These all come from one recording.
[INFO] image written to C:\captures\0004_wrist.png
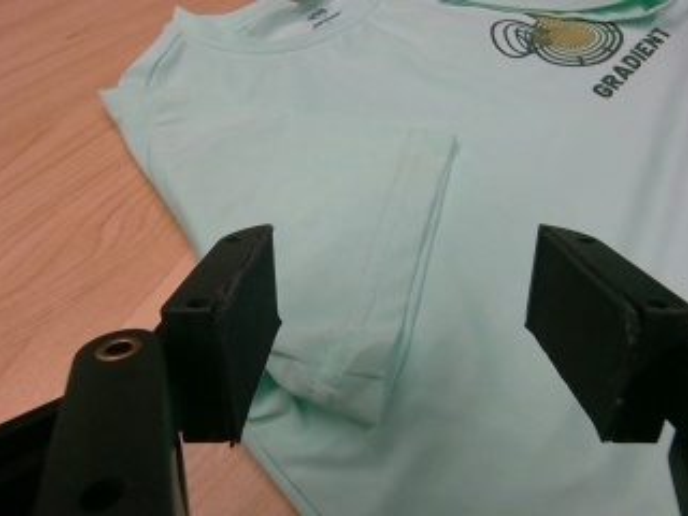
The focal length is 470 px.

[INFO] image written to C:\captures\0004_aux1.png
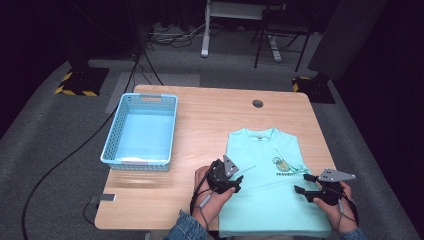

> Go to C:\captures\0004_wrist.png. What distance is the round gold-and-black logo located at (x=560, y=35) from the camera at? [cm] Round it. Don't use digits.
Twenty-four centimetres
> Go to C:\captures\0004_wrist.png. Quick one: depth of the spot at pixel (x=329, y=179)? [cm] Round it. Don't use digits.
Nineteen centimetres
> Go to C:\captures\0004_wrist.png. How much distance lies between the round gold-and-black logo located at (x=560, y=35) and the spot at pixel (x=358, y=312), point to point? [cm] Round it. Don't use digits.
Nineteen centimetres
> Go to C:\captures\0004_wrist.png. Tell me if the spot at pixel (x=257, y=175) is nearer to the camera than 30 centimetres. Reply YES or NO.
YES
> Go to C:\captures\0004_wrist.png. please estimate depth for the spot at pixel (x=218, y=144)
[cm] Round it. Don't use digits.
Twenty-one centimetres
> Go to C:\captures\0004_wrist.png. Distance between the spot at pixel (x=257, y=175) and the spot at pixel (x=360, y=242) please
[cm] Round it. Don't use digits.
Six centimetres
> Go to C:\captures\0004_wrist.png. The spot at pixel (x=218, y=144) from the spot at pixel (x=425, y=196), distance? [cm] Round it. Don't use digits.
Nine centimetres
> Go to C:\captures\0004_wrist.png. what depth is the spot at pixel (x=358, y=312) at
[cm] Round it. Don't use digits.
Sixteen centimetres
